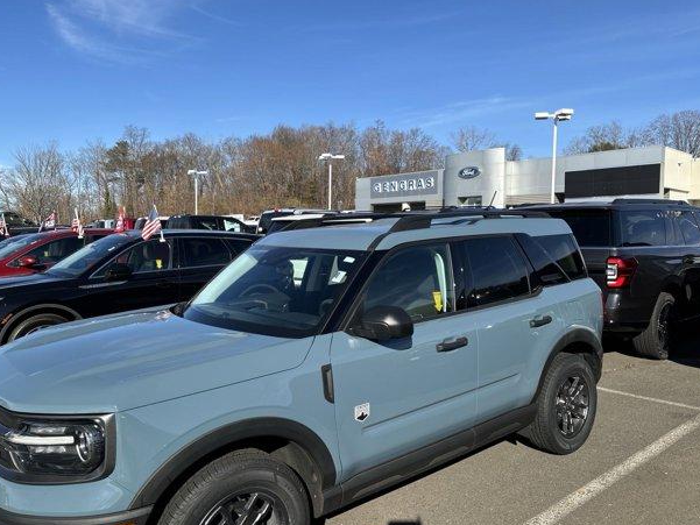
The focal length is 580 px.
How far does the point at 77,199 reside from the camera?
164 feet

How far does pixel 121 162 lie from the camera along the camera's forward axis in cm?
6761

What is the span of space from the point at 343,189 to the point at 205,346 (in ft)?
230

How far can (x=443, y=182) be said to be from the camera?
40257mm

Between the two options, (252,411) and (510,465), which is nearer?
(252,411)

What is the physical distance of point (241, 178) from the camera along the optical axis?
73.3m

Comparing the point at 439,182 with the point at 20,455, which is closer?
the point at 20,455

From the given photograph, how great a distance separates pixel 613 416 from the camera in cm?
550

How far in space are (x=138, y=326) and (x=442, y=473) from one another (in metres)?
2.39

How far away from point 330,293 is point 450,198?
121 feet

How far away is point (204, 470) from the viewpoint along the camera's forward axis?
2.53m

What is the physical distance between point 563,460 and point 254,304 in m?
2.69

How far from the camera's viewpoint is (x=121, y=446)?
2.30m

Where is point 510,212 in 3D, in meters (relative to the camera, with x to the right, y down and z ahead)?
(1.29, -0.40, 4.69)

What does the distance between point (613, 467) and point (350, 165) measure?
7061 cm

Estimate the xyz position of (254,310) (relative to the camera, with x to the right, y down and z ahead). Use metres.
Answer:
(-0.58, 0.29, 3.56)

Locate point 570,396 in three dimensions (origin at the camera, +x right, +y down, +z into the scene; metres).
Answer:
(1.73, 1.05, 4.62)

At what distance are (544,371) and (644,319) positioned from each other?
333 centimetres

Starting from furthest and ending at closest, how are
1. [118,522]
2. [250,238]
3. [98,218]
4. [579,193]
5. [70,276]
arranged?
[98,218] → [579,193] → [250,238] → [70,276] → [118,522]

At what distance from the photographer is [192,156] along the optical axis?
244ft

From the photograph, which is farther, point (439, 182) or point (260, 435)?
point (439, 182)

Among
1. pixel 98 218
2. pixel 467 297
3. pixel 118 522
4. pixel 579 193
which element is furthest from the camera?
pixel 98 218

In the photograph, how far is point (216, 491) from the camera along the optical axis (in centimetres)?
251
